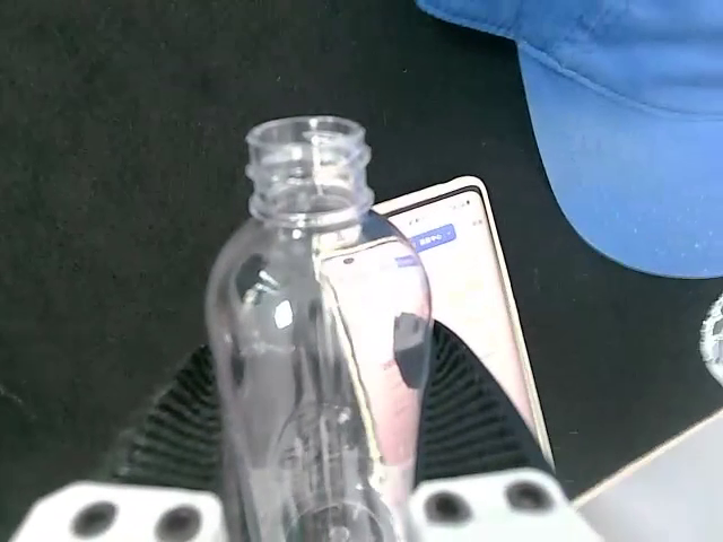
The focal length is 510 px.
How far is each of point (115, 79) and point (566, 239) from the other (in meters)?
0.195

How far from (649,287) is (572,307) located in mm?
41

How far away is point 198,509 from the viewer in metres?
0.077

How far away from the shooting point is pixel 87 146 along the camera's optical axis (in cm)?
18.7

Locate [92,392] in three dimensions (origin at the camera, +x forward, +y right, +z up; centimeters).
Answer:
(20.1, -10.2, -4.9)

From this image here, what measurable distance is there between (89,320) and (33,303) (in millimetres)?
20

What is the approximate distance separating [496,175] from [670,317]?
117 millimetres

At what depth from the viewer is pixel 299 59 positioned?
0.197 metres

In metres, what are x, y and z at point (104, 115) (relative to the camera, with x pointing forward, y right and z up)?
(0.187, -0.091, 0.055)

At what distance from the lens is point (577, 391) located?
246mm

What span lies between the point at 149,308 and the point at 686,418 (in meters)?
0.262

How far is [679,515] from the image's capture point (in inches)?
10.44

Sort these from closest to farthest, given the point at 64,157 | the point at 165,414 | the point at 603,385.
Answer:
1. the point at 165,414
2. the point at 64,157
3. the point at 603,385

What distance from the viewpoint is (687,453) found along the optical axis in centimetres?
26.2

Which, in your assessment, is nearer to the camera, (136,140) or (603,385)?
(136,140)

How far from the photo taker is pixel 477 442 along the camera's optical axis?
0.091 m

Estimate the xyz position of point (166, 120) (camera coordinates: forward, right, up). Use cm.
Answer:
(19.1, -7.0, 5.4)

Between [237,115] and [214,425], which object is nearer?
[214,425]

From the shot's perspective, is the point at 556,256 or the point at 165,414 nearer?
the point at 165,414

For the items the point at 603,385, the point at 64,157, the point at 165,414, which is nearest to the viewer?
the point at 165,414

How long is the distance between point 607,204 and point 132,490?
21.3cm

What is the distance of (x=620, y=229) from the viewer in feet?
0.748

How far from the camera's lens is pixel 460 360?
112mm
